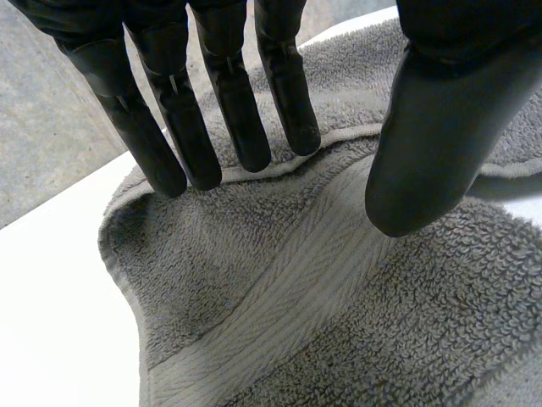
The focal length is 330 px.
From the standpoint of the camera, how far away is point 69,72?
1.854ft

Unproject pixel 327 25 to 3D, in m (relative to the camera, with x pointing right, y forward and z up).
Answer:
(0.148, 0.881, 0.483)

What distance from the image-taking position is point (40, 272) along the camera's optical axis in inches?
12.69

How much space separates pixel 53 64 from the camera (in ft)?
1.80

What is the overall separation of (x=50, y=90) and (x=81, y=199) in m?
0.22

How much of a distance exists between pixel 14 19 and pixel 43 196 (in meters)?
0.28

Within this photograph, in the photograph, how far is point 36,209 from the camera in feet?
1.82

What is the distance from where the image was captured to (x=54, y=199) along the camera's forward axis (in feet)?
1.82

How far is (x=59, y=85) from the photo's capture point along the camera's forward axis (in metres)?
0.56

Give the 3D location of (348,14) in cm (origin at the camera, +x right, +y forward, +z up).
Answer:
(21.3, 91.6, 53.1)

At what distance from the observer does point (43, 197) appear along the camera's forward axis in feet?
1.89

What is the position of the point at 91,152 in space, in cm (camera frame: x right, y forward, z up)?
(-33.3, 60.8, 10.0)

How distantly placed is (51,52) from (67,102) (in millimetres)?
78

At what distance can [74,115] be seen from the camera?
582 millimetres

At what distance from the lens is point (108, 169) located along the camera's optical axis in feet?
1.91

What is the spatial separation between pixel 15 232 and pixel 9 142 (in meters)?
0.16

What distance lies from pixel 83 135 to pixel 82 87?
8.2 centimetres
